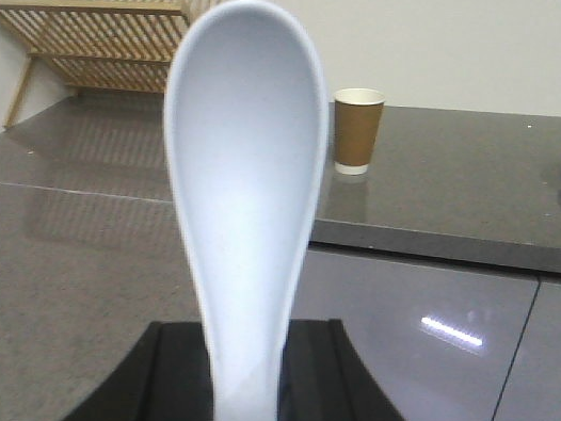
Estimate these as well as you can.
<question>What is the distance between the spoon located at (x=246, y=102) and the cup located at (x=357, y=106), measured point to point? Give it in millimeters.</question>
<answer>758 millimeters.</answer>
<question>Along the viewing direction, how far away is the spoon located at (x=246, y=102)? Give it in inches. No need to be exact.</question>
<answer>5 inches.</answer>
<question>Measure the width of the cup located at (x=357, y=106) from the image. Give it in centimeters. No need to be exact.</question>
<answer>7 centimeters.</answer>
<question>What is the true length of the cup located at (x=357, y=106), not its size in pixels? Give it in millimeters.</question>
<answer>147 millimeters.</answer>
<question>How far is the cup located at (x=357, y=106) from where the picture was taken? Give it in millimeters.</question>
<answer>842 millimeters.</answer>
